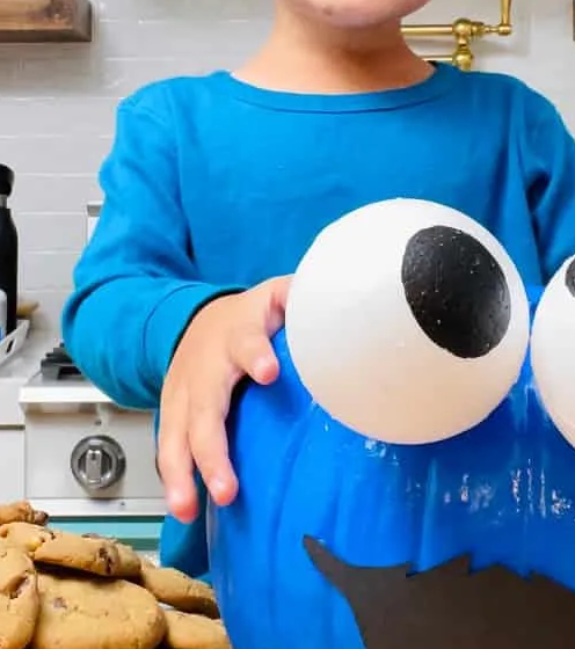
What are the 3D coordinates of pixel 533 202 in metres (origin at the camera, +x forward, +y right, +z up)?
(0.86, 0.18, 0.09)

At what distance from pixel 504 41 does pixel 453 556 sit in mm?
2210

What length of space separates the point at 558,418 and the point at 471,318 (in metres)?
0.05

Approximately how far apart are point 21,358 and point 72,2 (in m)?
0.67

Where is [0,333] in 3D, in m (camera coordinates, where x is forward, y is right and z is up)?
(2.05, -0.49, -0.01)

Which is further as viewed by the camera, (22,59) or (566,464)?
(22,59)

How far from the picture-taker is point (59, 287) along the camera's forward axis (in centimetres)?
250

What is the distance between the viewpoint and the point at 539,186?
0.86m

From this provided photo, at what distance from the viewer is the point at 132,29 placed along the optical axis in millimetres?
2458

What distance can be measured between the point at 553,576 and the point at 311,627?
94 millimetres

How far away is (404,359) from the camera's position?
0.35 metres

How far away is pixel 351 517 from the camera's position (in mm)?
427

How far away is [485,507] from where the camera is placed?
1.33 feet

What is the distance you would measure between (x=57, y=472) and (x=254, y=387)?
1519 mm

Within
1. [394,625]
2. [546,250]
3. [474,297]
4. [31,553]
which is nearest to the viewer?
[474,297]

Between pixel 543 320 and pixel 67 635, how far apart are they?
10.9 inches

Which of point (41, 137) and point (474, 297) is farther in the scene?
point (41, 137)

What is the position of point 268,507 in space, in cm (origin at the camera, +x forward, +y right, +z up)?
(45, -1, -7)

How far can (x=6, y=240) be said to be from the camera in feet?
7.48

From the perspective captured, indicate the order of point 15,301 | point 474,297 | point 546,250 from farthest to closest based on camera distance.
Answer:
point 15,301 > point 546,250 > point 474,297

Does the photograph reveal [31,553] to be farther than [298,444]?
Yes

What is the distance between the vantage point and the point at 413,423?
1.22 ft

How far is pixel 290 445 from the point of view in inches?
17.5
